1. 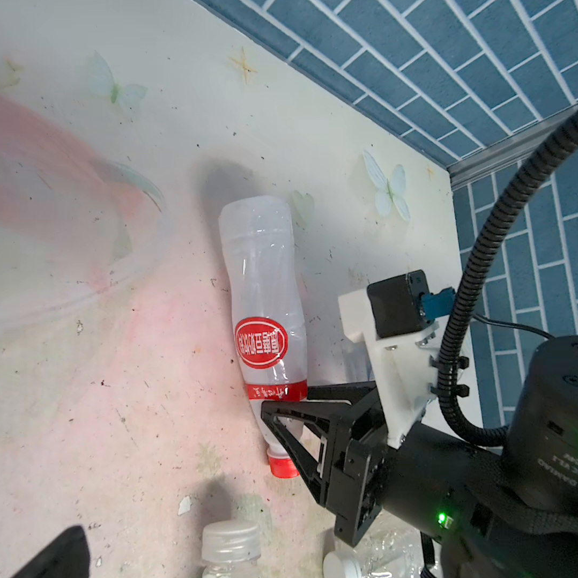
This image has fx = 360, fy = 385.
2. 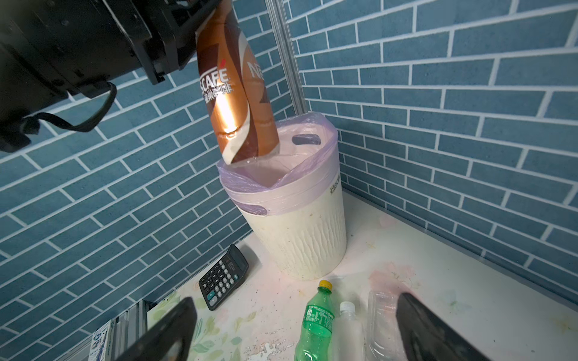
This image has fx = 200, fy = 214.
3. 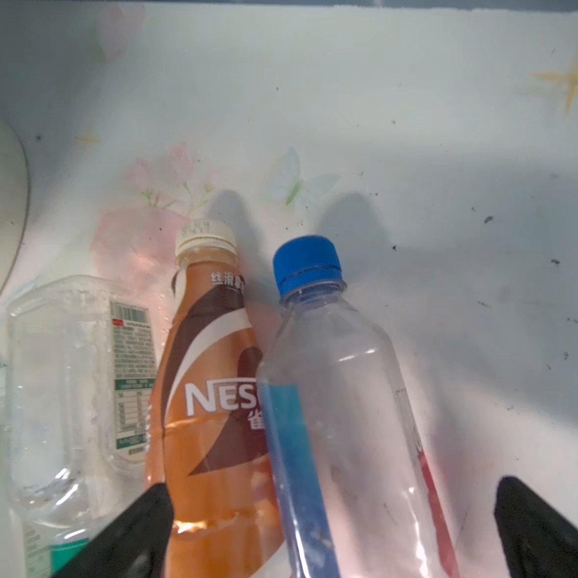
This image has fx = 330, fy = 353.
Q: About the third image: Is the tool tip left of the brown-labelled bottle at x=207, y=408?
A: no
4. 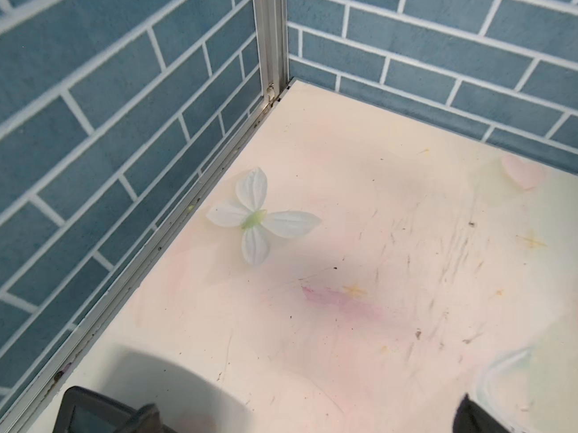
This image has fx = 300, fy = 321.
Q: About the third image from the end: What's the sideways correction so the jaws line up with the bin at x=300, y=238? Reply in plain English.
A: For the bin at x=300, y=238: 0.018 metres to the right.
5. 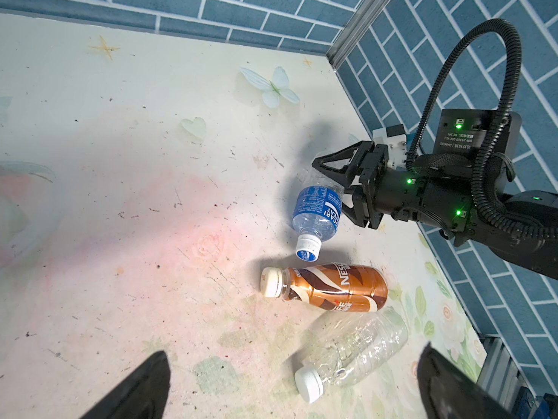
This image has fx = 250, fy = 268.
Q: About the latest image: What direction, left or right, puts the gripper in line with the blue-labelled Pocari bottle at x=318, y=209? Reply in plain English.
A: From what I can see, right.
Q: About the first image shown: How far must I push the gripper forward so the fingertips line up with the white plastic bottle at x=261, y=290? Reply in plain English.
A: It's 0.183 metres.
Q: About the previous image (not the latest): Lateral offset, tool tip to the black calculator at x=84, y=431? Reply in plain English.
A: 0.140 metres to the left.
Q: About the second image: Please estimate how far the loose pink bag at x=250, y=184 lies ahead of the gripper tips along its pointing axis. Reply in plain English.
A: The loose pink bag at x=250, y=184 is 0.266 metres ahead.
